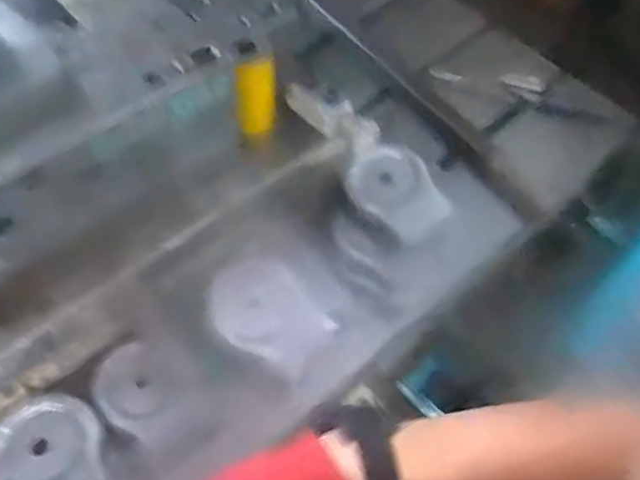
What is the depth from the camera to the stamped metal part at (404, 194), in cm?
68.2
